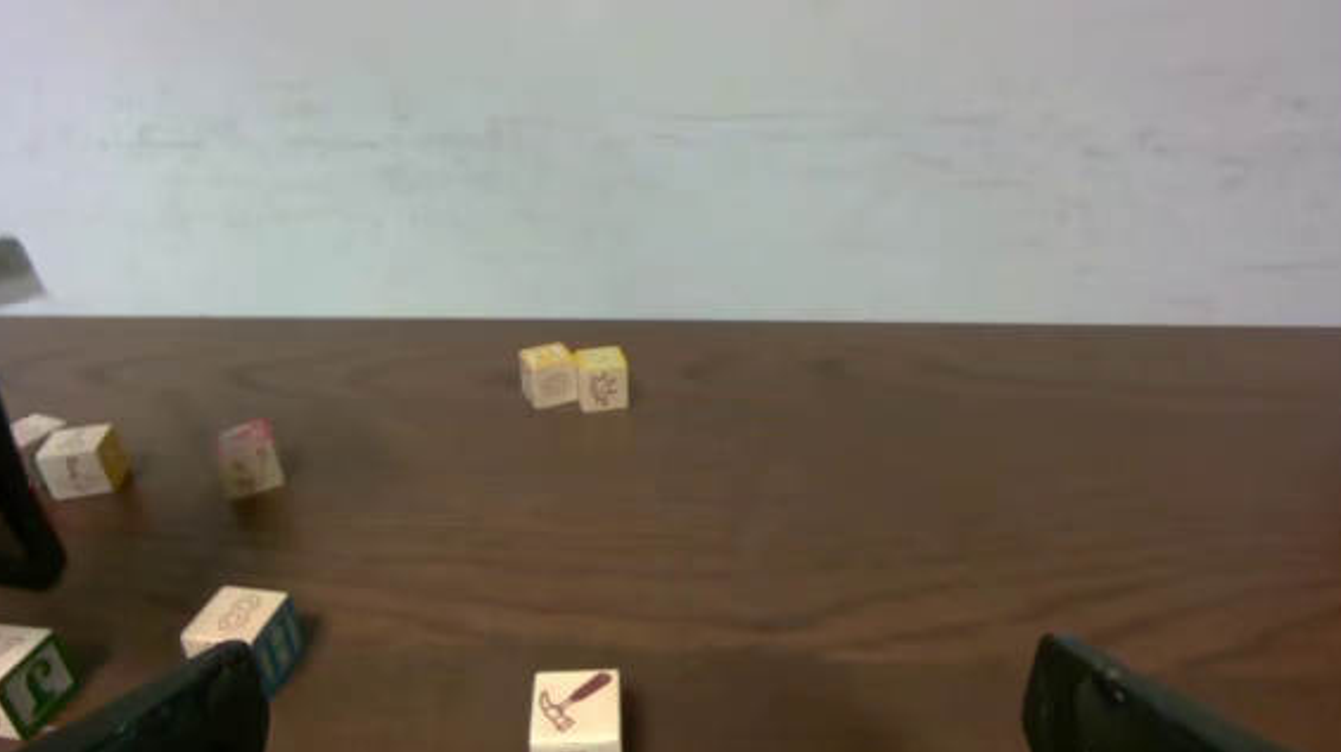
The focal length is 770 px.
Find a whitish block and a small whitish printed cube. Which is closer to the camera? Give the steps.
Whitish block: pixel (79, 461), depth ≈ 40.8 cm
Small whitish printed cube: pixel (248, 615), depth ≈ 29.6 cm
Comparison: 29.6 < 40.8
Closer to the camera: small whitish printed cube
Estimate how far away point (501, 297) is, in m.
0.608
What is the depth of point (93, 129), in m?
0.566
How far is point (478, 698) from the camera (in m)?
0.298
